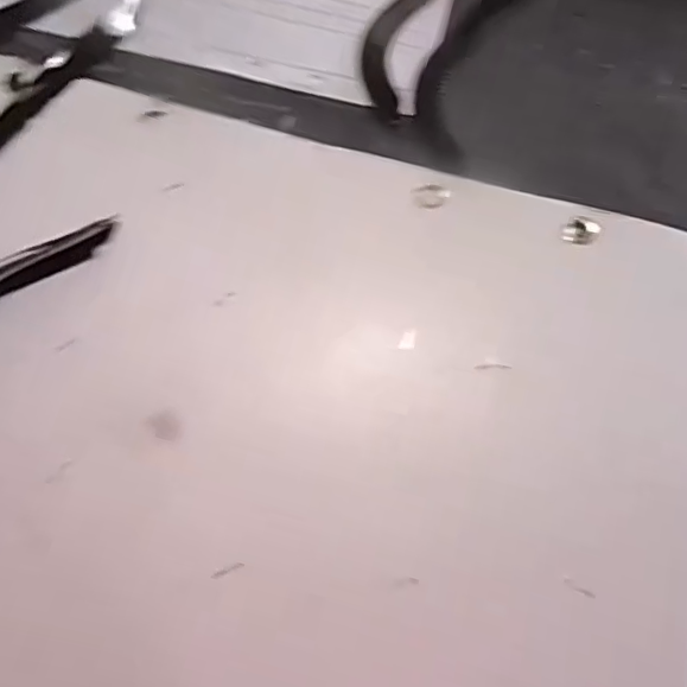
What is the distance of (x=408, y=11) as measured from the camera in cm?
38.9

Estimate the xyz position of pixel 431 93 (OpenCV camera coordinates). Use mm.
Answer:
(50, -145, 370)

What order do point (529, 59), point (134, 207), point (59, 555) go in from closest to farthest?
point (59, 555), point (134, 207), point (529, 59)

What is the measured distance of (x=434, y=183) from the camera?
0.36m

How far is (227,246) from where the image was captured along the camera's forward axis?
34.1cm

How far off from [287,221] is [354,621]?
0.660ft

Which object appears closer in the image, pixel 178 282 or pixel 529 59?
pixel 178 282

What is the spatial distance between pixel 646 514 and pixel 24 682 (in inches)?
10.84

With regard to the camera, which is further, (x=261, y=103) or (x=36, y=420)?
(x=261, y=103)

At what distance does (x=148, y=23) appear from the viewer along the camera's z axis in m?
0.38

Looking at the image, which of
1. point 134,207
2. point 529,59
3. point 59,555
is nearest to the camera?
point 59,555

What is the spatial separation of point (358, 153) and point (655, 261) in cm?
16.4

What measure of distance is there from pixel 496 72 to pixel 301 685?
13.23 inches

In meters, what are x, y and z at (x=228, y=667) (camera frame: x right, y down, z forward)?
(-0.053, 0.148, 0.336)

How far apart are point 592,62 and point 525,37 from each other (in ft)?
0.14

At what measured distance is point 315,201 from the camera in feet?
1.15

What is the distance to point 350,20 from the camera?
38.3 centimetres

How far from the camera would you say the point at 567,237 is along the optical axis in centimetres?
34.8

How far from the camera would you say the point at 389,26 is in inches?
15.10

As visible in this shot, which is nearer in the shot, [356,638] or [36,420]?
[36,420]

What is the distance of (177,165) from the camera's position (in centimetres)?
35.0

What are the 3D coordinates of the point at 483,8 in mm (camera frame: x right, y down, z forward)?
(86, -207, 390)

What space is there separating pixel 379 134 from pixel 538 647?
26.6cm
